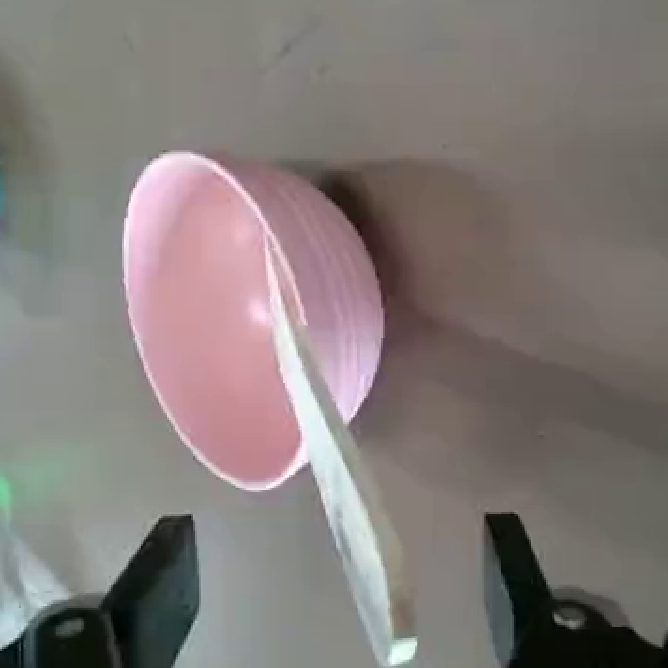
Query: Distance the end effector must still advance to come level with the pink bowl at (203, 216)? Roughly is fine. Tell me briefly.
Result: 5 inches along the approach axis.
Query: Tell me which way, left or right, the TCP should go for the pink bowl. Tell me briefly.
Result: Pretty sure it's left.
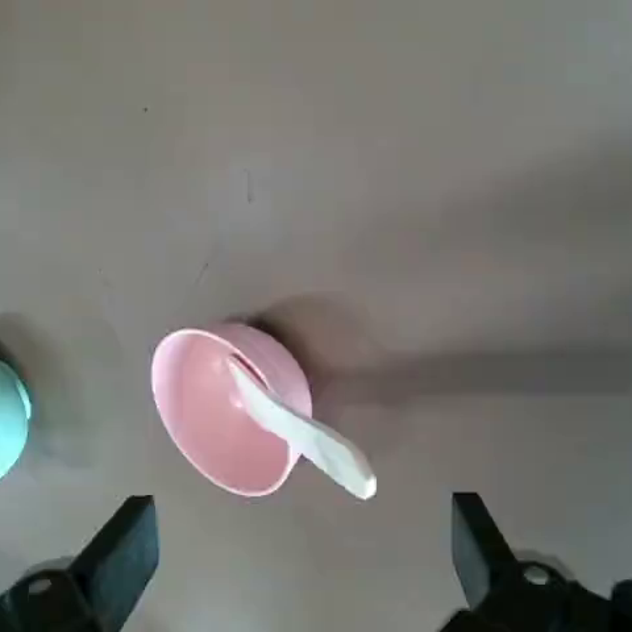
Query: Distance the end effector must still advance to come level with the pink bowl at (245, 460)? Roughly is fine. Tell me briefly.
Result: 8 inches along the approach axis.
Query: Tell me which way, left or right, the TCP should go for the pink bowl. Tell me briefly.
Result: Pretty sure it's left.
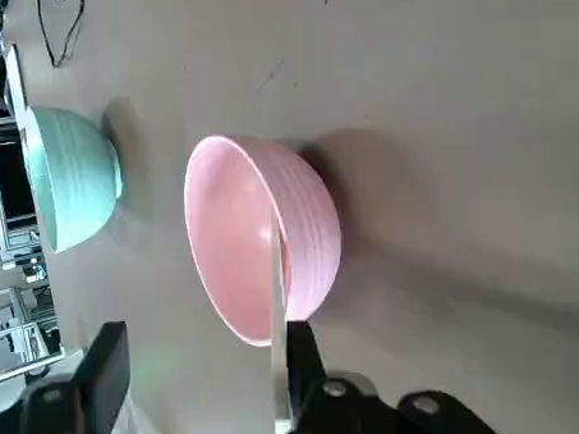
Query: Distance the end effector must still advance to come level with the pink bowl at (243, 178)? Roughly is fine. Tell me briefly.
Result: 7 inches along the approach axis.
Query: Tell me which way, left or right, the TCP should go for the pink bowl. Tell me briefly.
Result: Pretty sure it's right.
